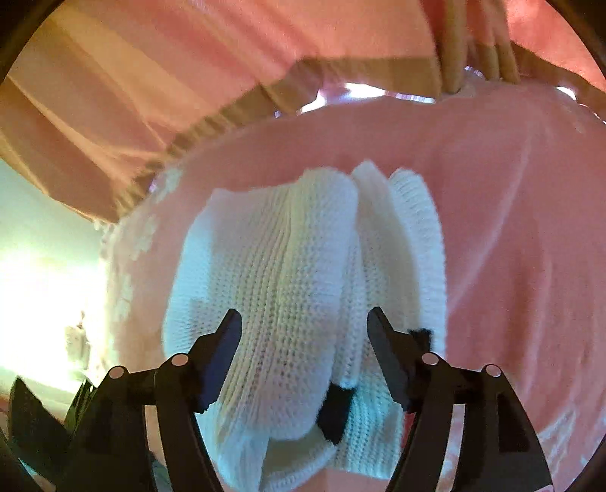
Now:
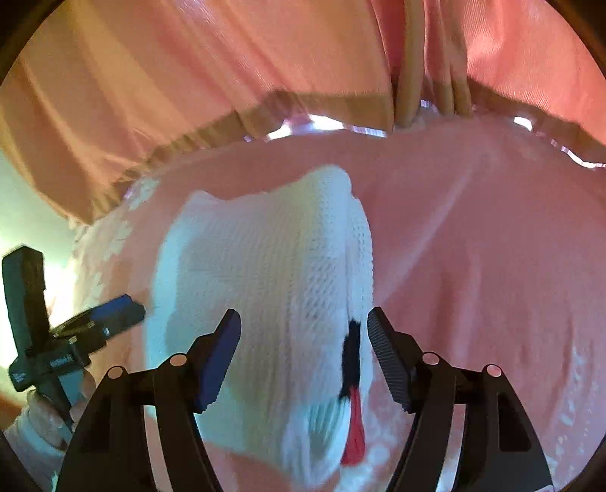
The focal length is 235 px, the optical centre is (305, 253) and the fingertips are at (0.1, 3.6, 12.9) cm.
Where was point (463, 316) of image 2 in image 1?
[536, 313]
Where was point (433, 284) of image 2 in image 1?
[509, 274]
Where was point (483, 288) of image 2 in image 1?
[556, 281]
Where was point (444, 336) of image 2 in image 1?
[518, 335]
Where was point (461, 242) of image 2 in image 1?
[534, 226]
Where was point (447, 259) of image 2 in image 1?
[522, 246]
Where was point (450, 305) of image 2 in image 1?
[525, 300]
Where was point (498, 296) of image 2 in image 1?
[569, 290]
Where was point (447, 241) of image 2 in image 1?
[516, 224]
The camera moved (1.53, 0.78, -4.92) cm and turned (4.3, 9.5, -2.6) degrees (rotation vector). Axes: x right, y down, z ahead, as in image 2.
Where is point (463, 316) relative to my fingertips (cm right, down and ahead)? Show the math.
Match in image 1: (536, 313)
Lens distortion: too large to triangulate
Estimated depth: about 21.1 cm
Right of the camera: about 17.7 cm
Down from the camera: about 7.1 cm
From the fingertips = (right, down, depth) - fingertips = (17.7, 7.1, 21.1) - (0.1, 3.6, 12.9) = (17.6, 3.5, 8.2) cm
Between the fingers? no
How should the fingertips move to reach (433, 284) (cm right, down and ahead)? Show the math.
Match in image 1: (509, 274)
Lens distortion: too large to triangulate
Estimated depth: about 23.5 cm
Right of the camera: about 14.5 cm
Down from the camera: about 3.5 cm
From the fingertips = (right, down, depth) - fingertips = (14.5, 3.5, 23.5) - (0.1, 3.6, 12.9) = (14.4, -0.1, 10.6) cm
Between the fingers? no
